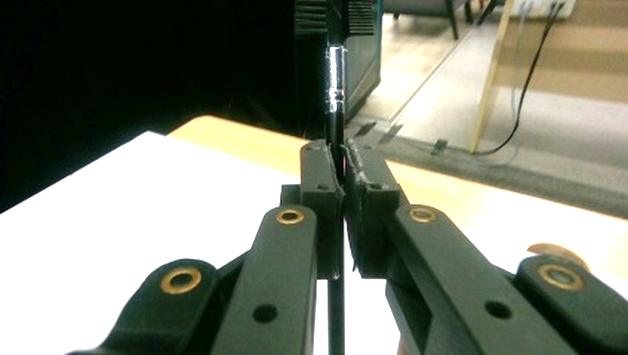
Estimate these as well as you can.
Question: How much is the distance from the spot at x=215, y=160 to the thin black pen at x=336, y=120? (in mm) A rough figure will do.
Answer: 356

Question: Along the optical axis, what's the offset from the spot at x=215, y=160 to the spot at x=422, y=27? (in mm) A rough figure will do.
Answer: 2793

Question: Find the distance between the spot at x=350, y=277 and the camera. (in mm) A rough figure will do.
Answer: 270

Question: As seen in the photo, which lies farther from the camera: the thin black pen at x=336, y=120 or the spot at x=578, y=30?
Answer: spot at x=578, y=30

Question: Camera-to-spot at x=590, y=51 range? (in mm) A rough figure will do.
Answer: 1077

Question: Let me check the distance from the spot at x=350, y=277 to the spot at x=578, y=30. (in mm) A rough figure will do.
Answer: 1296

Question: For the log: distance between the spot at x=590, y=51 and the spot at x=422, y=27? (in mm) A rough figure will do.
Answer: 2407

